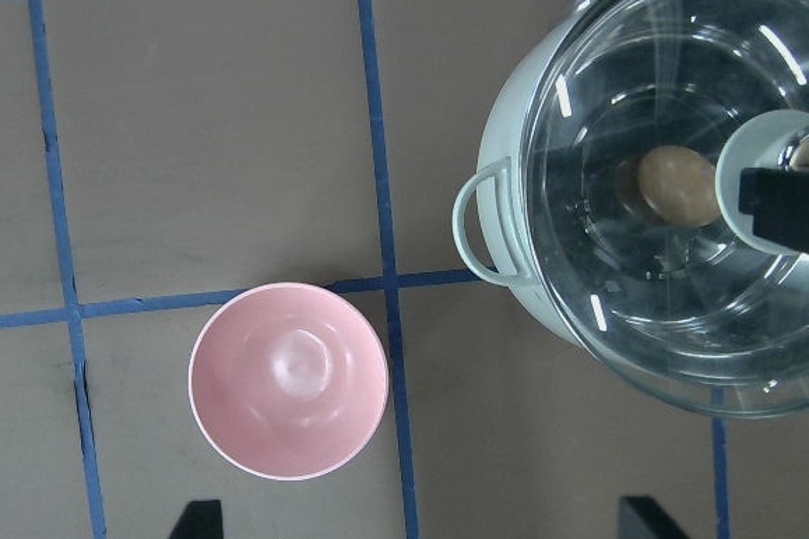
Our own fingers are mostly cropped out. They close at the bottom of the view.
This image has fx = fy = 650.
Prompt: which direction should the robot hand go, and how much, to face the lid straight on
Answer in a sentence.
Response: Shift it 19.2 centimeters to the right and 17.8 centimeters up.

Prompt: Is the bowl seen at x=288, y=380 located on the left relative to the gripper in this image?
Response: Yes

Prompt: distance from camera to the bowl? Tell me briefly.
Response: Maybe 47.9 centimeters.

Prompt: From the tips of the fingers, how far forward along the approach axis is the lid? Answer in a sentence.
Response: The lid is 26.6 centimeters ahead.

